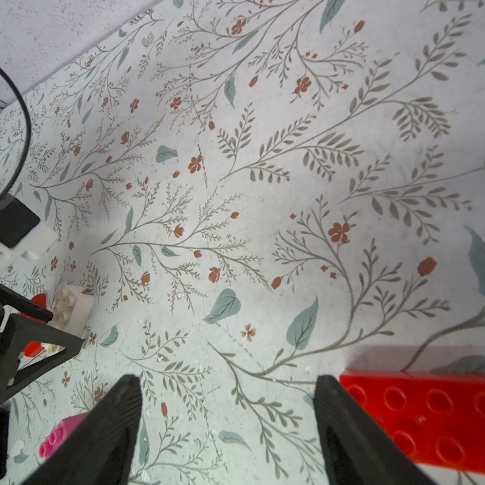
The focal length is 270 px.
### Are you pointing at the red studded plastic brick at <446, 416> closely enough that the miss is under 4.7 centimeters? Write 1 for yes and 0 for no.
0

